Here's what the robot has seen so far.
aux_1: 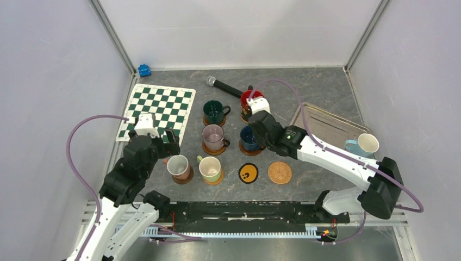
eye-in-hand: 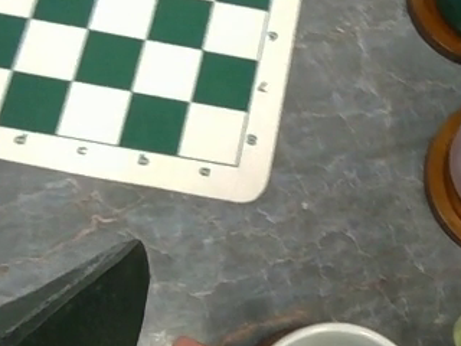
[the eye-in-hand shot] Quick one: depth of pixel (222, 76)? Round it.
approx. 16 inches
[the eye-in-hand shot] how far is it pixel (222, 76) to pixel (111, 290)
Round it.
approx. 12 inches
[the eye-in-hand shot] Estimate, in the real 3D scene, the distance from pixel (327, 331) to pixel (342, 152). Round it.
approx. 6 inches
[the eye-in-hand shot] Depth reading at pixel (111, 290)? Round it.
approx. 5 inches
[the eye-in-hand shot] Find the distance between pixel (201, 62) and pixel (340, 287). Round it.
approx. 7 inches
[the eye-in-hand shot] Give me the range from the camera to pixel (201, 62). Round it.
approx. 16 inches
